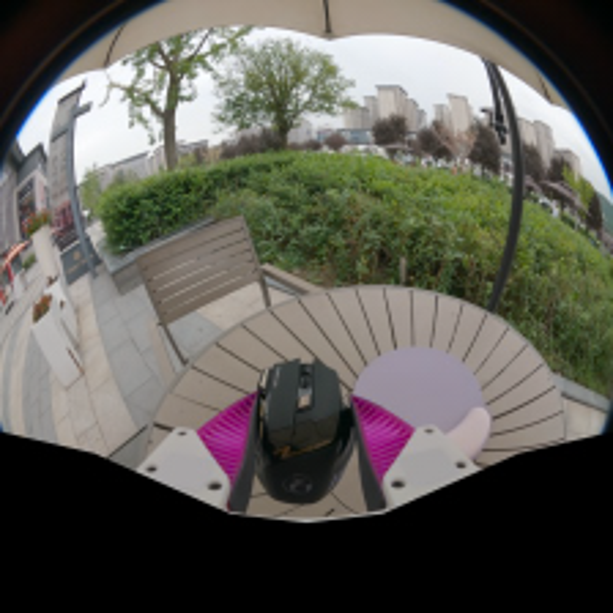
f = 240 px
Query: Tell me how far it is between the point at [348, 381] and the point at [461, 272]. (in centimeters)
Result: 144.9 centimeters
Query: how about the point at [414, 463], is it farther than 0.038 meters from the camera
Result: yes
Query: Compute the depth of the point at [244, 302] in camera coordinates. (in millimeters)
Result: 2078 millimeters
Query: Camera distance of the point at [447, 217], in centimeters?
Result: 137.9 centimeters
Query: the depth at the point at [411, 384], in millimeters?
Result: 352 millimeters
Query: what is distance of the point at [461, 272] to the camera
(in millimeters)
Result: 1380 millimeters
